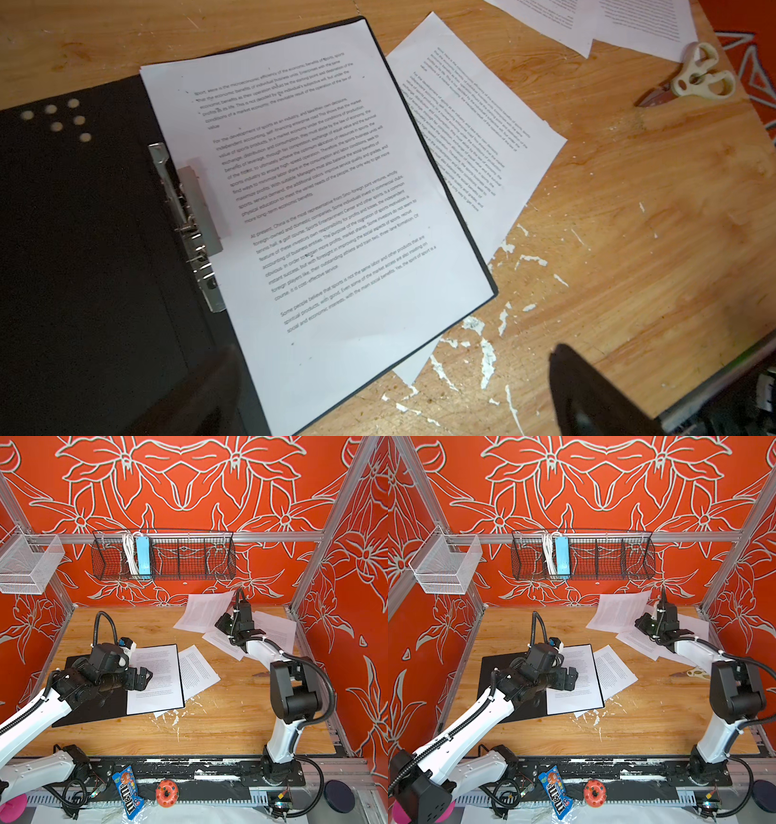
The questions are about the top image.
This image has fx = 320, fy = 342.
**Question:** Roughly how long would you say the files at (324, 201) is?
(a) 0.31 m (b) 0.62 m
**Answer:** a

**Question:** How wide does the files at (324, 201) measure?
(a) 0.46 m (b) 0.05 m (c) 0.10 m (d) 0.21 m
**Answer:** d

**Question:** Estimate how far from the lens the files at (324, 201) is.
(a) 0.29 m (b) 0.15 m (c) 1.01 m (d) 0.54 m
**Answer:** a

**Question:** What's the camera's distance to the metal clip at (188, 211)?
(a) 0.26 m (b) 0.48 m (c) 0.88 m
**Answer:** a

